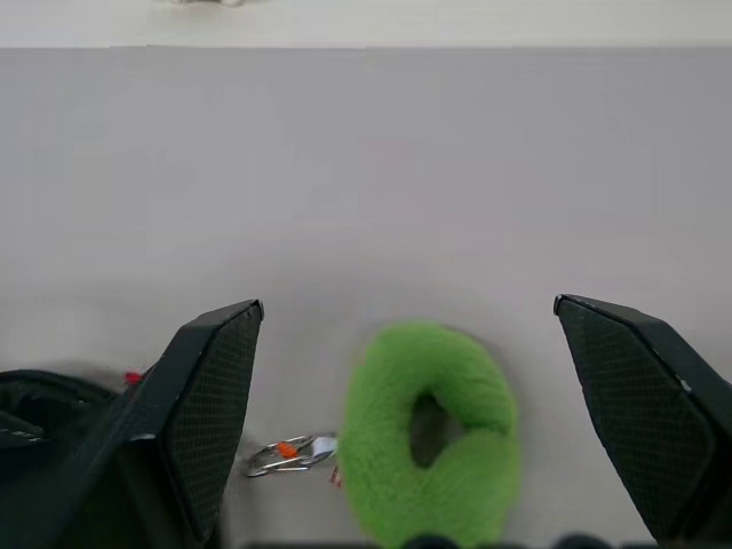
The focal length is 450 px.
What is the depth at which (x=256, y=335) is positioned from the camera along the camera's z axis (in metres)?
0.106

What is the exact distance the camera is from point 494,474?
138 mm

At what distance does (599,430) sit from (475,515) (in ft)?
0.205

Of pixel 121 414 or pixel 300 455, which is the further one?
pixel 300 455

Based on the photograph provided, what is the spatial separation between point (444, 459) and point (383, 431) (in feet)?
0.069

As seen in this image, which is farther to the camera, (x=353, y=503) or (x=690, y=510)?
(x=353, y=503)

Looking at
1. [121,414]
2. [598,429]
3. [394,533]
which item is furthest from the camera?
[394,533]

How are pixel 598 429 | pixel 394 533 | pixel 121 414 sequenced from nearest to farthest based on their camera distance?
pixel 121 414
pixel 598 429
pixel 394 533

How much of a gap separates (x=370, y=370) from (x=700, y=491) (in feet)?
0.358

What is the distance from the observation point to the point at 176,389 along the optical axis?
6.5cm

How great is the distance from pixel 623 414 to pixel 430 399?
0.294 feet

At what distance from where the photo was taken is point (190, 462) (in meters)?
0.065

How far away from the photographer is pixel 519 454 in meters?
0.158

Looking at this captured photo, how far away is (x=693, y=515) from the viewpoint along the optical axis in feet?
0.209

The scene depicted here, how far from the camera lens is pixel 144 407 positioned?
6.2 cm

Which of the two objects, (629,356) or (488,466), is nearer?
(629,356)

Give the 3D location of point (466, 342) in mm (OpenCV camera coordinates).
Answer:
(38, 25, 163)

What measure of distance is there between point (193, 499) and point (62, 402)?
141 millimetres

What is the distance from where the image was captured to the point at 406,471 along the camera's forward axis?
0.142 metres

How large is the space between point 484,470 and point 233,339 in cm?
9.5

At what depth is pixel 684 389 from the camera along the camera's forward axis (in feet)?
0.213

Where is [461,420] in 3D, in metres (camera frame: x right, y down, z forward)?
(0.035, 0.050, 0.154)

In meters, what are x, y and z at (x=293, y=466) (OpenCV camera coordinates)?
(-0.024, 0.069, 0.161)
